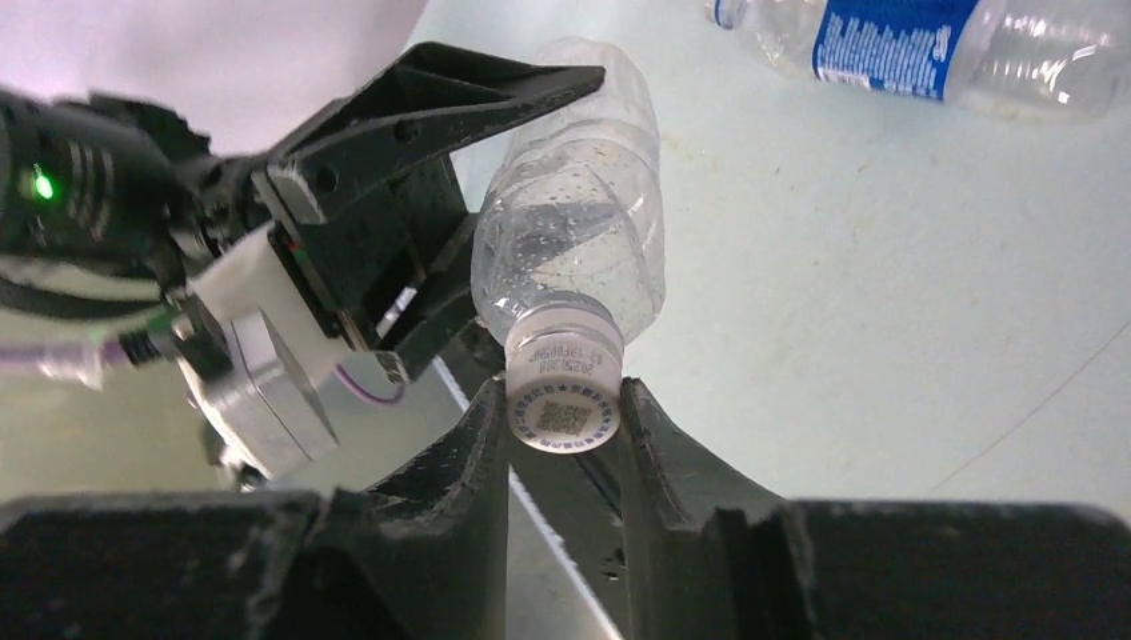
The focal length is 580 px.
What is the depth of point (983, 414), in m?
0.30
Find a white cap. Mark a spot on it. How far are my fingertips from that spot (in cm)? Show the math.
Where the fingertips would meet: at (567, 390), depth ≈ 14.9 cm
White cap: at (563, 339), depth ≈ 13.8 cm
Ahead = object depth - fingertip depth = 13.8 - 14.9 = -1.1 cm
Right of the fingertips ≈ -0.1 cm
Down from the fingertips ≈ -1.3 cm
Straight-line distance = √(ahead² + right² + down²) = √((-1.1)² + (-0.1)² + (-1.3)²) = 1.7 cm
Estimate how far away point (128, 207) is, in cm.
20.0
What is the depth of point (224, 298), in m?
0.18
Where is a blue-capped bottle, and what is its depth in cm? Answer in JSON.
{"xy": [1011, 59], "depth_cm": 27.0}
